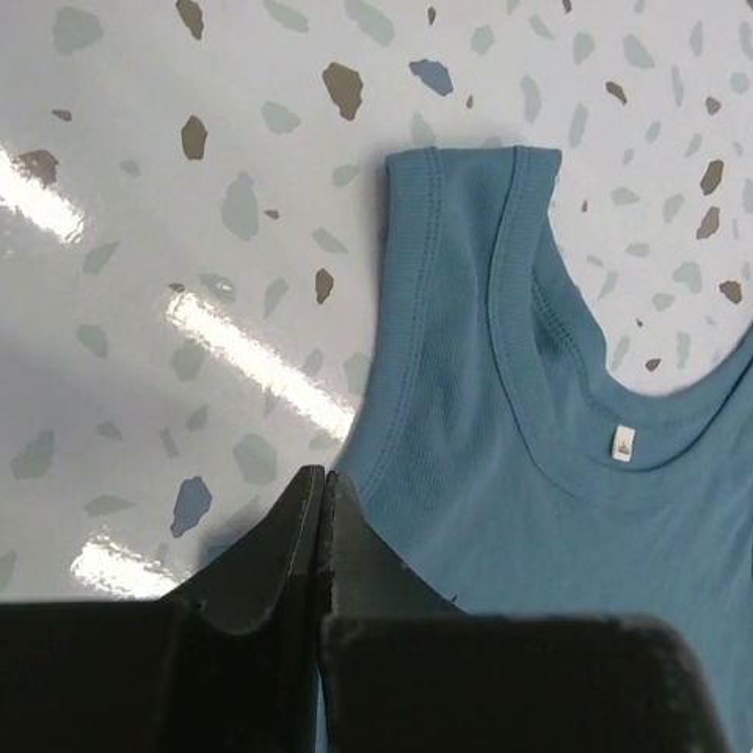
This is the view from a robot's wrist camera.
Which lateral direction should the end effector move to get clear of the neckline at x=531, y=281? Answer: left
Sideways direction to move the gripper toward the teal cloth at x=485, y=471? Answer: right
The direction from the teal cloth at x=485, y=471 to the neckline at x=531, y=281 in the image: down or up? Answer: up
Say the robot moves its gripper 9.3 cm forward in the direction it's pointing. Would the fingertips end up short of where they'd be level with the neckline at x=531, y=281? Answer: yep
